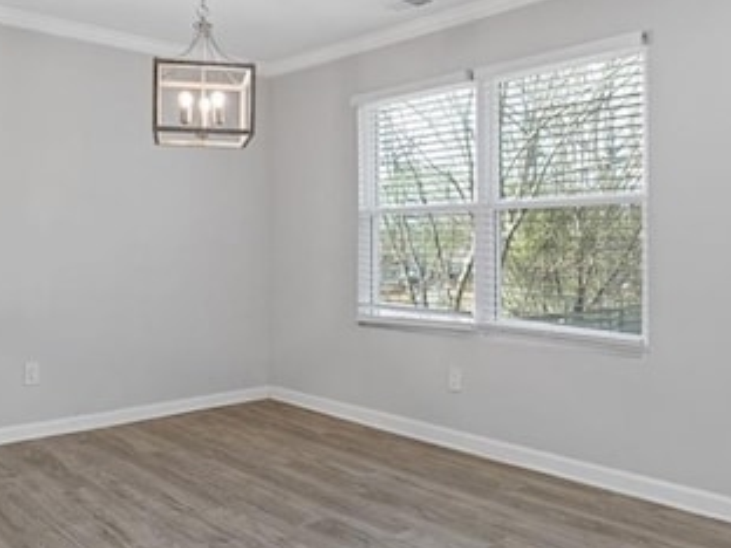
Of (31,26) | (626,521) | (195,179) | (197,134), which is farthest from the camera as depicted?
(195,179)

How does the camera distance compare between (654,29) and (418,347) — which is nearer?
(654,29)

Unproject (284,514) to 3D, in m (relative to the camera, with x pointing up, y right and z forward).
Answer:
(-1.05, -0.36, 3.24)

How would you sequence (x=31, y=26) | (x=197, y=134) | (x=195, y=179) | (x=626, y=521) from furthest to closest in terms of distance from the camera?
(x=195, y=179) > (x=31, y=26) > (x=626, y=521) > (x=197, y=134)

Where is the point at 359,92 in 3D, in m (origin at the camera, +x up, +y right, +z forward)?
(1.20, -0.05, 4.83)

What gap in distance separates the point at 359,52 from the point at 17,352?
112 inches

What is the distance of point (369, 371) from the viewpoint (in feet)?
15.8

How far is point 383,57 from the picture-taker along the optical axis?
470 cm

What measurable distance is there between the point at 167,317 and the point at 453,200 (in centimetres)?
207

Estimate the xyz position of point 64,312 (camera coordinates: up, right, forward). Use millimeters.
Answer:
(-238, -1863, 4407)

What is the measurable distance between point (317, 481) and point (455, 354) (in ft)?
3.71

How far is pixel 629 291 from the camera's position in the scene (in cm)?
365

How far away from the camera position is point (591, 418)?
147 inches

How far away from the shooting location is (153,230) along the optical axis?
15.9 feet

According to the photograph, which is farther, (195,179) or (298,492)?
(195,179)

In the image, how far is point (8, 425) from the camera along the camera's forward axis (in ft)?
13.7

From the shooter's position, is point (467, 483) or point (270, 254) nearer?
point (467, 483)

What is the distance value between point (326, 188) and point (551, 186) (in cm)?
171

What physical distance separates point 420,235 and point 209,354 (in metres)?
1.76

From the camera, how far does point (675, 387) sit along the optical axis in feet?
11.3

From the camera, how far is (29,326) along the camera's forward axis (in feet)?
14.0

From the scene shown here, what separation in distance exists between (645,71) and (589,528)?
2.06m

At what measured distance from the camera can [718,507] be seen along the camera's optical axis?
10.9 ft
